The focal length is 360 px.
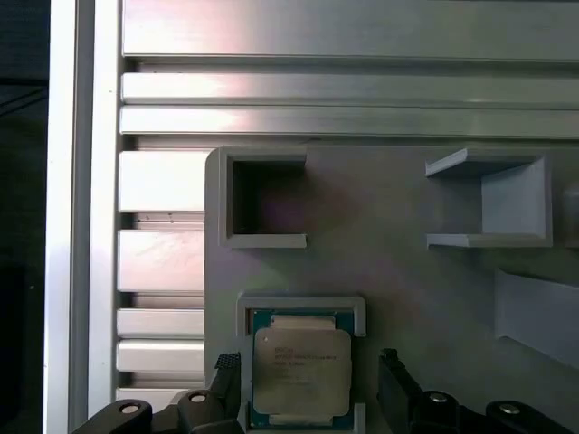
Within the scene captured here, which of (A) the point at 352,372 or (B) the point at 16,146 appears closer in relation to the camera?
(A) the point at 352,372

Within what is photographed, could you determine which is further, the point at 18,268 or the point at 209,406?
the point at 18,268

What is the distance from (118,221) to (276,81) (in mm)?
108

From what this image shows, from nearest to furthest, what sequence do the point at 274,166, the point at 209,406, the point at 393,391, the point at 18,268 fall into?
1. the point at 209,406
2. the point at 393,391
3. the point at 274,166
4. the point at 18,268

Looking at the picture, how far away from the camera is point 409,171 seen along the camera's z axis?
175 millimetres

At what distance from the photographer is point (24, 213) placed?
3.404 ft

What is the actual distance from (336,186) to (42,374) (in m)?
1.199

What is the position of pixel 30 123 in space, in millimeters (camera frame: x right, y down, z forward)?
(-760, -287, 1047)

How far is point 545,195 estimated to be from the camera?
0.440ft

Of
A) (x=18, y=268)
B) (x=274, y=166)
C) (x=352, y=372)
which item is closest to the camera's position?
(x=274, y=166)

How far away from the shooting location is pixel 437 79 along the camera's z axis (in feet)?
0.599

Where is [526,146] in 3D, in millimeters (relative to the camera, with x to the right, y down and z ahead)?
(122, -38, 181)

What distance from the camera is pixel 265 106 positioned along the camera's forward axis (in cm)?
18.2

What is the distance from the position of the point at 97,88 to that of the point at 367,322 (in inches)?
7.06

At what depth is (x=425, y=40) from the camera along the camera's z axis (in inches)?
7.18

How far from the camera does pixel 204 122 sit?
18.2 cm

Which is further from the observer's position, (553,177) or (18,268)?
(18,268)

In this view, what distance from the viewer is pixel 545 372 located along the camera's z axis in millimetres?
173

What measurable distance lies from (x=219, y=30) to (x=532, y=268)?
196 mm

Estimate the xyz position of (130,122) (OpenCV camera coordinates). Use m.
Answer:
(-0.080, -0.050, 0.182)

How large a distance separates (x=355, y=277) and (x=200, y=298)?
0.256 ft

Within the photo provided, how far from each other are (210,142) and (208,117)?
12mm

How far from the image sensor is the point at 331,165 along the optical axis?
6.90 inches
